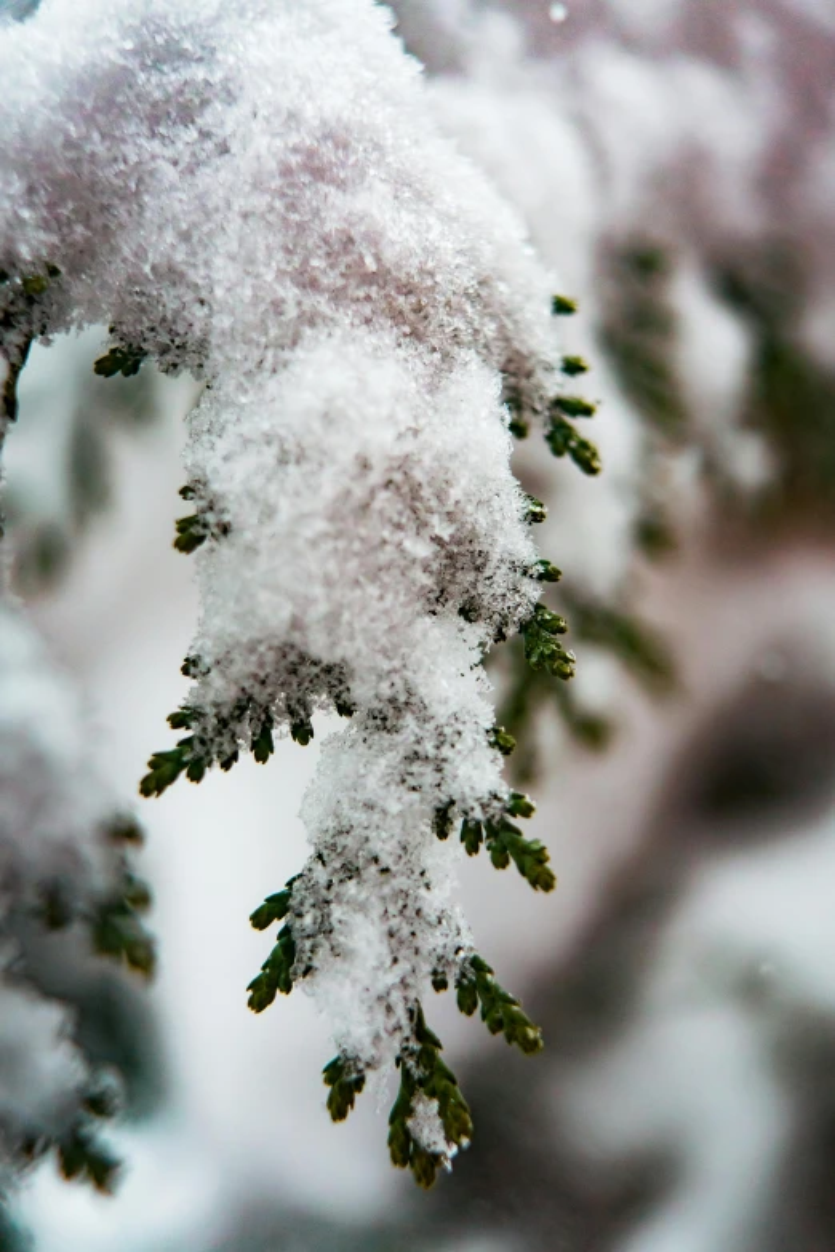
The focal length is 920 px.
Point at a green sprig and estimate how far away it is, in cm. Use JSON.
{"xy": [434, 1088], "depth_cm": 10.0}
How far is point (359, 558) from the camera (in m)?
0.090
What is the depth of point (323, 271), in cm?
9.6
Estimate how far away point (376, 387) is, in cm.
9.0
